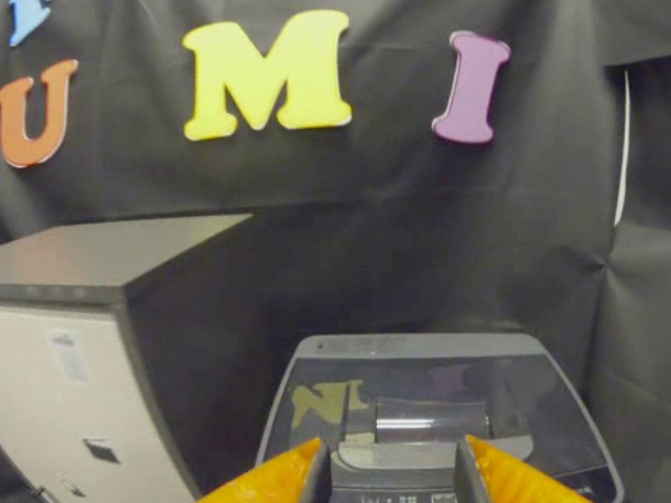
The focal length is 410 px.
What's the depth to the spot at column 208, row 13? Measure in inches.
26.5
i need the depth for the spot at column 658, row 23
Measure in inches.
18.7
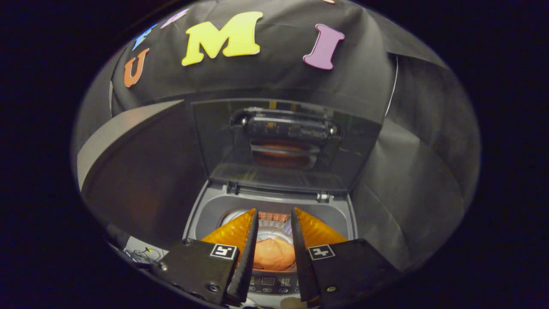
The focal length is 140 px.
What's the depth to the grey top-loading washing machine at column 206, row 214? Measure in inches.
9.6
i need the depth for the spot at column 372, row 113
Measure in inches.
19.1
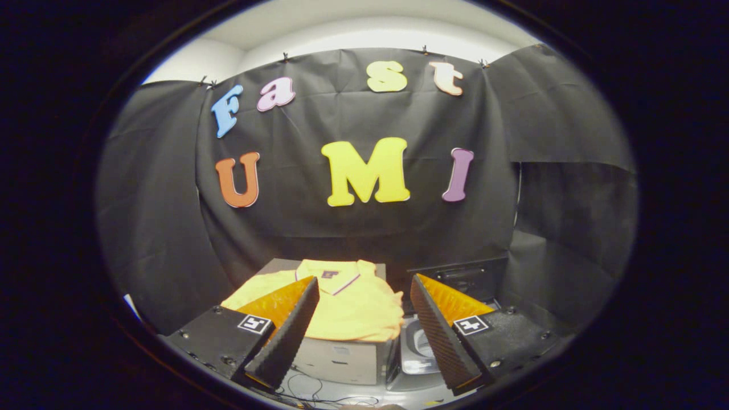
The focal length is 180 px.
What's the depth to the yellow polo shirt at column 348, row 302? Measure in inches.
12.6
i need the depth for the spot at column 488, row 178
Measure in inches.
30.9
